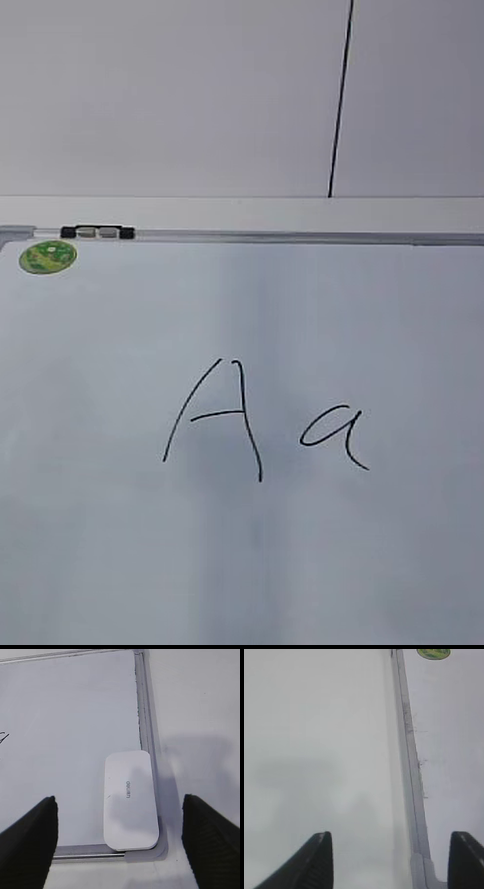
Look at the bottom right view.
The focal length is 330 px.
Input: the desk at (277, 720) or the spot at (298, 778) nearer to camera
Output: spot at (298, 778)
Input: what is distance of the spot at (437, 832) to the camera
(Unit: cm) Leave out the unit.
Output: 33.3
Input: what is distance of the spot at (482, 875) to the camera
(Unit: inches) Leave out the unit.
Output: 3.4
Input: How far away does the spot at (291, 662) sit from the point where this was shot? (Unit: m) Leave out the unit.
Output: 0.528
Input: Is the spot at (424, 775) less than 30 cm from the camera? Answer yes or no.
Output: No.
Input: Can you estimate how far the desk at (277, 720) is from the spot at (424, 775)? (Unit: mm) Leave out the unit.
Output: 210
